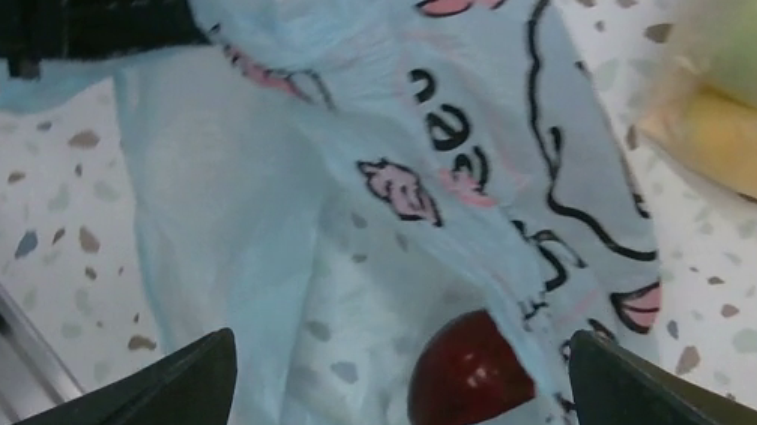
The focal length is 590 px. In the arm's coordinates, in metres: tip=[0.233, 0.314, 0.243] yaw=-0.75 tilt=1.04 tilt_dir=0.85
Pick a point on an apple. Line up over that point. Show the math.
Apple: at (470, 377)
Going straight down, the gripper lands at: (420, 360)
Error right in the picture ≈ 0.027 m
Error up in the picture ≈ -0.009 m
Picture right, in the arm's axes = (cos(yaw), sin(yaw)) = (cos(-0.75), sin(-0.75)) = (0.732, -0.682)
Picture up, in the arm's axes = (-sin(yaw), cos(yaw)) = (0.682, 0.732)
Move = error right × picture right + error up × picture up = 0.027 × (0.732, -0.682) + (-0.009) × (0.682, 0.732) = (0.014, -0.025) m
Goal = tip + move = (0.233, 0.314) + (0.014, -0.025) = (0.247, 0.289) m
Distance to move = √(0.014² + (-0.025)²) = 0.029 m
Lined up before the move (within 0.02 m)? 0.029 ≥ 0.02, so no
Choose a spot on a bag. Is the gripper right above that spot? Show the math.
Bag: at (410, 174)
Going straight down, the gripper lands at: (420, 360)
Error right in the picture ≈ -0.002 m
Error up in the picture ≈ 0.076 m
Picture right, in the arm's axes = (cos(yaw), sin(yaw)) = (cos(-0.75), sin(-0.75)) = (0.732, -0.682)
Picture up, in the arm's axes = (-sin(yaw), cos(yaw)) = (0.682, 0.732)
Move = error right × picture right + error up × picture up = -0.002 × (0.732, -0.682) + 0.076 × (0.682, 0.732) = (0.050, 0.057) m
Goal = tip + move = (0.233, 0.314) + (0.050, 0.057) = (0.283, 0.371) m
Distance to move = √(0.050² + 0.057²) = 0.076 m
Lined up (within 0.02 m)? 0.076 ≥ 0.02, so no
